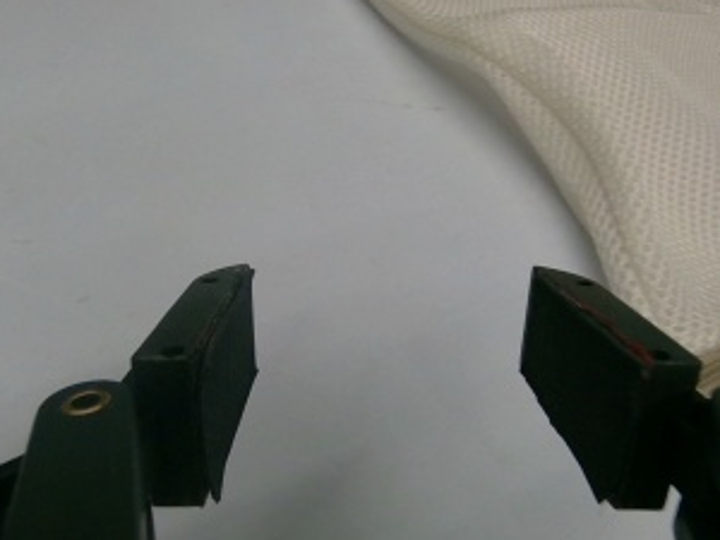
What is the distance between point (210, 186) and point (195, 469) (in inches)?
5.36

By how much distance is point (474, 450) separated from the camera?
0.467 feet

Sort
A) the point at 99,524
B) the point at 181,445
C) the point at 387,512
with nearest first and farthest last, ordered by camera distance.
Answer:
the point at 99,524 < the point at 181,445 < the point at 387,512

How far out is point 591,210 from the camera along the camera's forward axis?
0.659ft

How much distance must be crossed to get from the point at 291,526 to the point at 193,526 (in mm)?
23

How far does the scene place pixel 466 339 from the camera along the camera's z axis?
164 millimetres

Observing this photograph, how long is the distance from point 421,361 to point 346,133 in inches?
4.22

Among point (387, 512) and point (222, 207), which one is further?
point (222, 207)

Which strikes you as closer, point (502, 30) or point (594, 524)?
point (594, 524)

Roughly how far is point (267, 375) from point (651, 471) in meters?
0.099

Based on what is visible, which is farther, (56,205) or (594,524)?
(56,205)

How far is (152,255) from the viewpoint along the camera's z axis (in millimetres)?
167

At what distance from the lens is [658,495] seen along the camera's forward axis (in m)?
0.075

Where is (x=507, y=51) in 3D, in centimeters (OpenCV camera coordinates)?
(6.8, -10.1, 24.5)

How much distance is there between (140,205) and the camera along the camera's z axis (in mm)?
179

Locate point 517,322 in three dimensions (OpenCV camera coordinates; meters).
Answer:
(0.051, 0.017, 0.171)

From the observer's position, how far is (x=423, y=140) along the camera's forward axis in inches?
8.75

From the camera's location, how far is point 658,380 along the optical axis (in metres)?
0.071

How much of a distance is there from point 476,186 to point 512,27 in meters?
0.105

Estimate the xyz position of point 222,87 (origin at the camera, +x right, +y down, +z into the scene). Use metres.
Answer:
(-0.060, -0.080, 0.226)

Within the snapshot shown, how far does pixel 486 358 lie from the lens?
161 mm

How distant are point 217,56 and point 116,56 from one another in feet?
0.146

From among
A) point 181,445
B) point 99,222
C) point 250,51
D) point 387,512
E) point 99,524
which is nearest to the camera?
point 99,524
